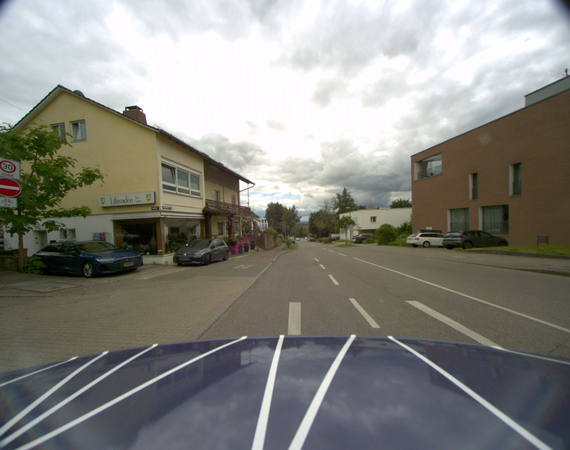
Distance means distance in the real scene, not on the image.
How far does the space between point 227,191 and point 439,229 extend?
23924 millimetres

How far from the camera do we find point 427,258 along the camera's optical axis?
13.4m

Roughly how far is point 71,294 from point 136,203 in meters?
6.06

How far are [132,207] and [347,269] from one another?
11.5 metres

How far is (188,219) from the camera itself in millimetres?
13390

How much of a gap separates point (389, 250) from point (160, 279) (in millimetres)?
18829

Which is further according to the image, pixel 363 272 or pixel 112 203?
pixel 112 203

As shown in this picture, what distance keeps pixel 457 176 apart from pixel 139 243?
97.0ft

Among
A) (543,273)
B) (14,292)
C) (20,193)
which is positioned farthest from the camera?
(543,273)

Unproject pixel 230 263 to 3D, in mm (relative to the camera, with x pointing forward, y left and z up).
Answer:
(12858, 3398, -2394)

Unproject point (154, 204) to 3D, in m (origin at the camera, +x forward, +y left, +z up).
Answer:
(11.04, 6.89, 1.08)

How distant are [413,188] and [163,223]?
93.9ft

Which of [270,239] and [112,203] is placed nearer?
[112,203]

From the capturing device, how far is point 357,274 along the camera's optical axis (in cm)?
835

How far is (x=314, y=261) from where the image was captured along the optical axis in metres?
12.7

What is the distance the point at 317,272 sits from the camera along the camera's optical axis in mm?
9032

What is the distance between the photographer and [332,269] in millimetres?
9820

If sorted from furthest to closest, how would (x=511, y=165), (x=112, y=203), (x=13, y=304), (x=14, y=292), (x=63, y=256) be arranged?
(x=511, y=165) → (x=112, y=203) → (x=63, y=256) → (x=14, y=292) → (x=13, y=304)

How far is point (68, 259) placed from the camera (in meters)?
8.24

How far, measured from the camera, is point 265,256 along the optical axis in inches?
683

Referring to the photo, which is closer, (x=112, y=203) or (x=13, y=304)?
(x=13, y=304)

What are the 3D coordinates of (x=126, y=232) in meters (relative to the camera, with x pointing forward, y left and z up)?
(14.41, 10.99, -0.53)

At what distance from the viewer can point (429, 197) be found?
25275mm
